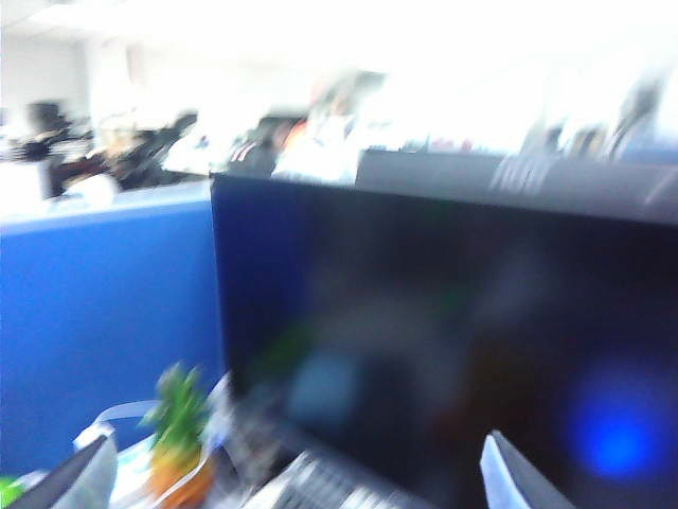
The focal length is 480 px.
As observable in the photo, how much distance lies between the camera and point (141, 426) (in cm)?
82.6

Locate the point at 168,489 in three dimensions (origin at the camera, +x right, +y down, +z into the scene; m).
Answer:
(-0.259, 0.348, 0.713)

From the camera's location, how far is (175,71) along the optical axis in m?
4.437

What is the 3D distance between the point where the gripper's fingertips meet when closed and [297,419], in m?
0.592

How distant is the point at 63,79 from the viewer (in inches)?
165.58

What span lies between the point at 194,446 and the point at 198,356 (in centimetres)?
19.2

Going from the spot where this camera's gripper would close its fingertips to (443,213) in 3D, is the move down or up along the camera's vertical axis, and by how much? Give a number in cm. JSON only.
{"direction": "up", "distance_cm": 7.3}

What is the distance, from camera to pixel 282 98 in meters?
4.587

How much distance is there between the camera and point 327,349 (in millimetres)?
585

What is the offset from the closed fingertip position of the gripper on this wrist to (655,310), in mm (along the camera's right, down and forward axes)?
(228, 3, 246)

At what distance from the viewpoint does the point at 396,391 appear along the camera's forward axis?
20.63 inches

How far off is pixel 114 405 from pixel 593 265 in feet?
2.426

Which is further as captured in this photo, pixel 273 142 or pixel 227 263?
pixel 273 142

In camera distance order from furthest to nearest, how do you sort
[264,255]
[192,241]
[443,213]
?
1. [192,241]
2. [264,255]
3. [443,213]

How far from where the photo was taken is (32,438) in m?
0.700

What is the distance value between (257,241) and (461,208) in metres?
0.300

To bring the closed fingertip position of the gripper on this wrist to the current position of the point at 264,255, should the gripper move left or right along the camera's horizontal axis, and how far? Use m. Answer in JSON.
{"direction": "left", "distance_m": 0.096}

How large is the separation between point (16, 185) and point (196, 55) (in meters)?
2.278

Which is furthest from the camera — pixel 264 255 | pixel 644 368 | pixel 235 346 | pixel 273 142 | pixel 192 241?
pixel 273 142

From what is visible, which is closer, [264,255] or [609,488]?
[609,488]

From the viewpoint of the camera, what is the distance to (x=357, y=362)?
0.555m

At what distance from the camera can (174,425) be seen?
0.717m

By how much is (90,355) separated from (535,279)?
0.662 metres

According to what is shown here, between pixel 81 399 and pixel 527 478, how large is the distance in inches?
32.09

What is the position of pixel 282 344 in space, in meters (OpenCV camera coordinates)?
(-0.084, 0.121, 0.641)

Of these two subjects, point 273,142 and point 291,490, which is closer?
point 291,490

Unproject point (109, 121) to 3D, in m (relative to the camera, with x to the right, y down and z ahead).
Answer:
(-2.048, -1.144, 4.214)
